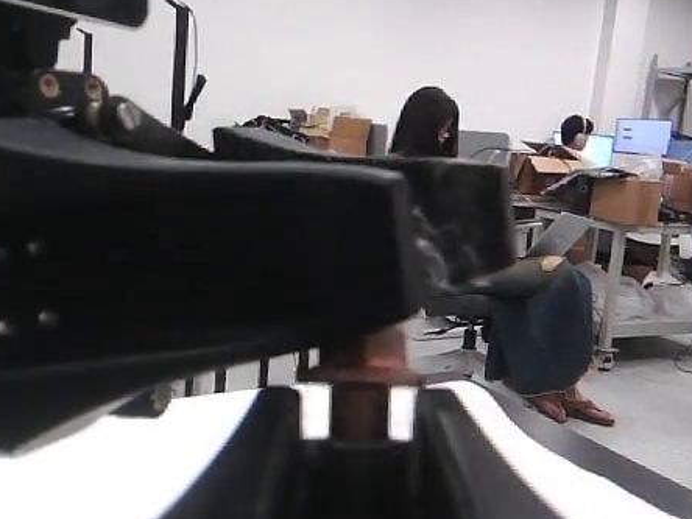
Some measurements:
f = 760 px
Operator: In this image, which is closer: the surface at (462, 52) or the surface at (153, 194)?
A: the surface at (462, 52) B: the surface at (153, 194)
Robot: B
Operator: The surface at (588, 3) — depth?
A: 0.6 m B: 2.7 m C: 5.8 m D: 1.3 m
Robot: C
Operator: What is the distance between the camera and the surface at (516, 97)?
A: 3.5 m B: 5.7 m
Robot: B
Operator: Range to the surface at (123, 444)?
A: 1.3 m B: 2.8 m C: 0.6 m
Robot: C
Operator: Work out whether the surface at (410, 145) or the surface at (31, 393) is the more distant one.
A: the surface at (410, 145) B: the surface at (31, 393)
Robot: A
Operator: For the log: distance between the surface at (588, 3) and the surface at (123, 444)?
A: 11.8 m B: 6.0 m C: 23.2 m
Robot: B
